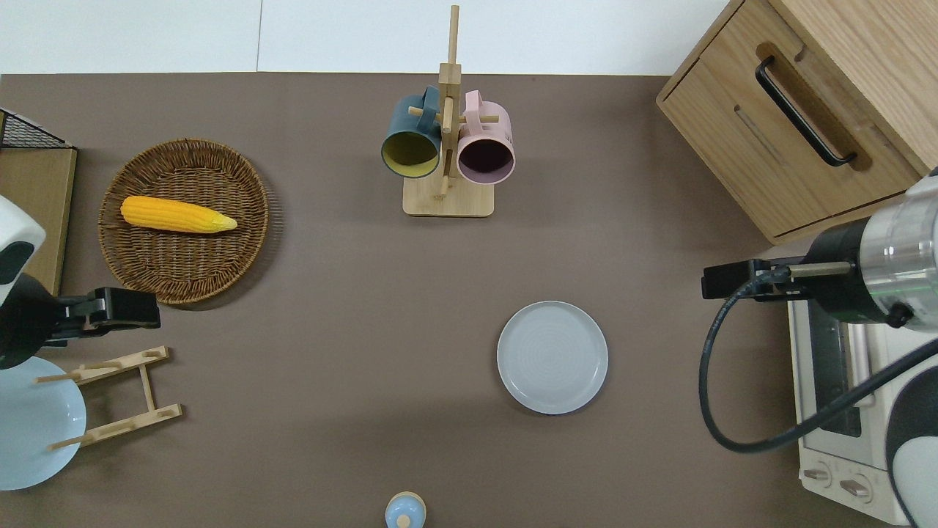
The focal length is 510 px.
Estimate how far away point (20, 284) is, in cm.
35.9
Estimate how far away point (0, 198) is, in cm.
32.1
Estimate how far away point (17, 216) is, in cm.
31.6
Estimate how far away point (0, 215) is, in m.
0.312
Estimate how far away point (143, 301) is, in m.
0.443
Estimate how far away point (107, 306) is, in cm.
39.5
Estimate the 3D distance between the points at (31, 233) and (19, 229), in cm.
0.7
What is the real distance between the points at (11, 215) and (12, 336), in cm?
9.0
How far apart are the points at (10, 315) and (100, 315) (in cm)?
5.6
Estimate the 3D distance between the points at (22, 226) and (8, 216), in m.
0.010
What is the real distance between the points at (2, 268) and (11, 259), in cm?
0.7
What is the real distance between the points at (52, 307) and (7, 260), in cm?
7.6
